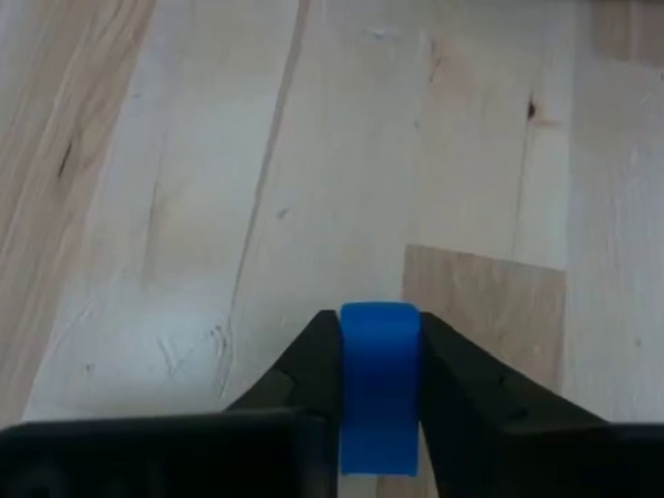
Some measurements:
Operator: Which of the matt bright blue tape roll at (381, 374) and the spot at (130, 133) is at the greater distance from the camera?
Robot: My answer is the spot at (130, 133).
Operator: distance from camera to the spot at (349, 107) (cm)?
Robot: Around 13.4 cm.
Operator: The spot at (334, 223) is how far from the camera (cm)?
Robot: Somewhere near 12.5 cm.
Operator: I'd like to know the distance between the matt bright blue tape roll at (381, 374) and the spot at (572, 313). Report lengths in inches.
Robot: About 2.5 in apart.
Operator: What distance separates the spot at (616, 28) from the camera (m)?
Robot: Around 0.146 m.
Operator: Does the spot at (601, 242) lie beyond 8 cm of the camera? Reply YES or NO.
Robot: YES.
